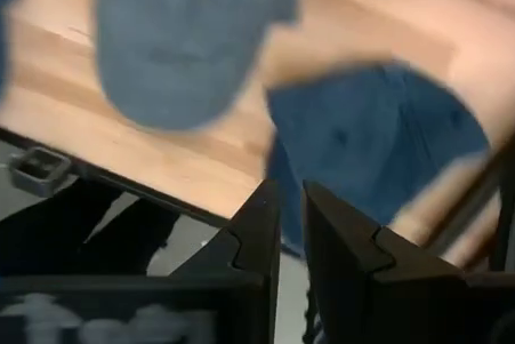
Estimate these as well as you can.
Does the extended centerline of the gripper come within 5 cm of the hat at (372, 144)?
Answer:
no
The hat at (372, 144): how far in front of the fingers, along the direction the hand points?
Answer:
Something like 9.3 in.
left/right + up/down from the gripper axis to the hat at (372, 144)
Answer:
Go 3.8 in right and 3.0 in down.
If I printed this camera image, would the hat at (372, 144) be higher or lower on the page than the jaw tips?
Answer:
In the camera image, the hat at (372, 144) appears higher than the jaw tips.
